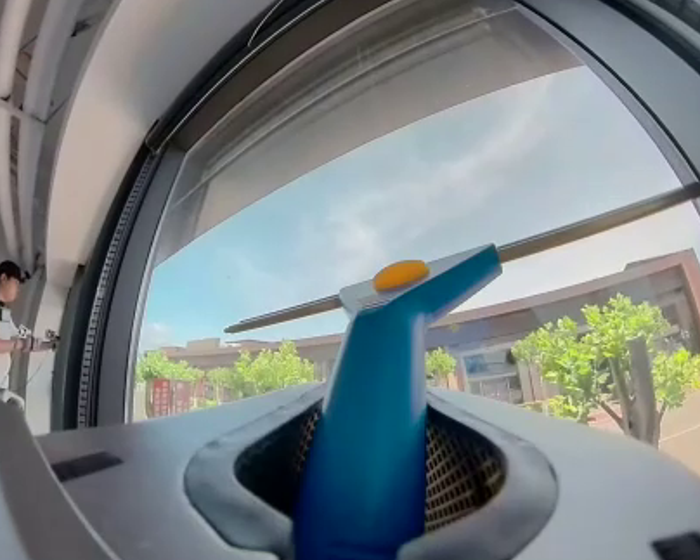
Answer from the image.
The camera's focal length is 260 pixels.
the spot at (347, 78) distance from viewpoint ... 437 mm
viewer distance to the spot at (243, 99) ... 502 mm
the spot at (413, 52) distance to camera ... 370 mm
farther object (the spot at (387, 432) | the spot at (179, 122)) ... the spot at (179, 122)
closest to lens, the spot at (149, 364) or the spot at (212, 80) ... the spot at (212, 80)
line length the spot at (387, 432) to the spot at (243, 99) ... 673 mm
